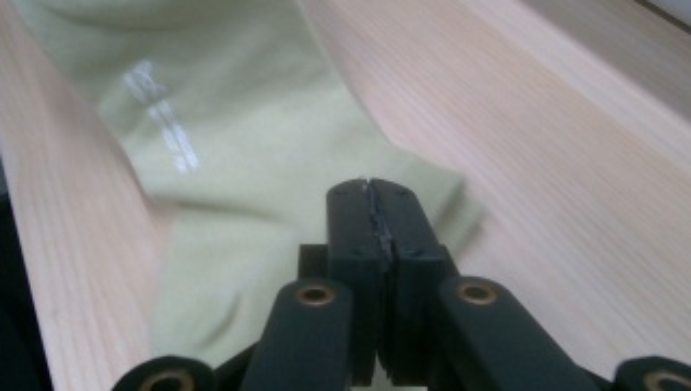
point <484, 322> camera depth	0.06 meters
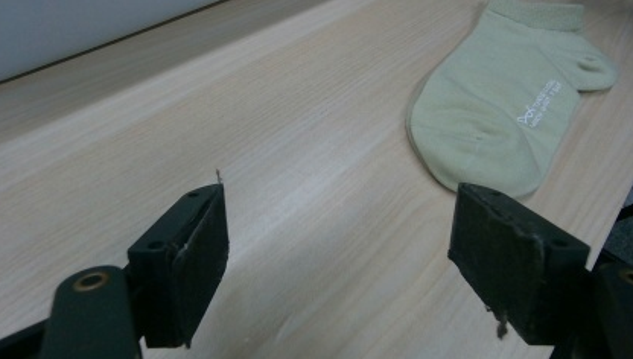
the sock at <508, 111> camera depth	0.20 meters
